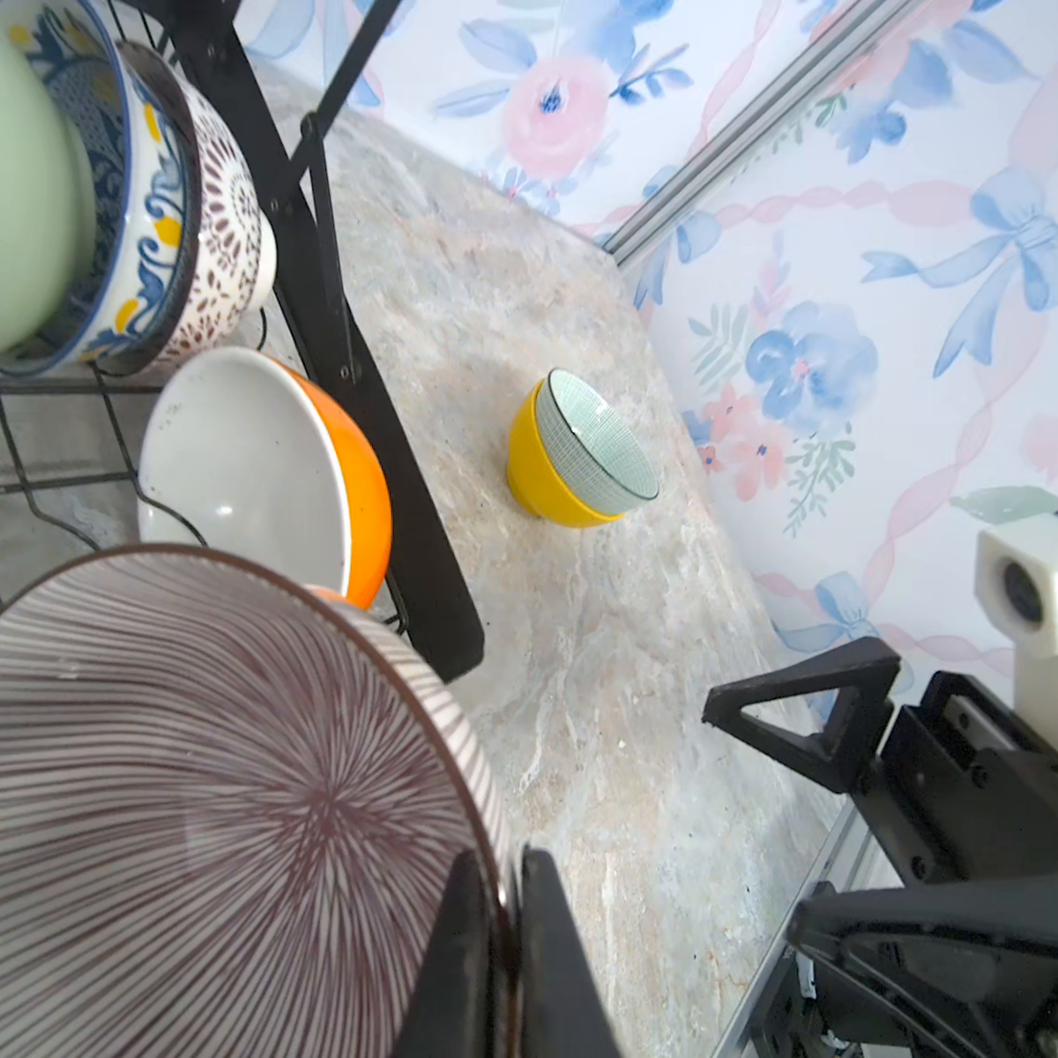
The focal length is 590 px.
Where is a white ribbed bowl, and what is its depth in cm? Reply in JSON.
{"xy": [182, 806], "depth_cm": 12.0}
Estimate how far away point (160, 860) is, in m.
0.118
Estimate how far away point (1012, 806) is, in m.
0.191
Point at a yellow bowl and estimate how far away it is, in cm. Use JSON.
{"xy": [536, 468], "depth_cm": 39.3}
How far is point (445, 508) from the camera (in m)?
0.379
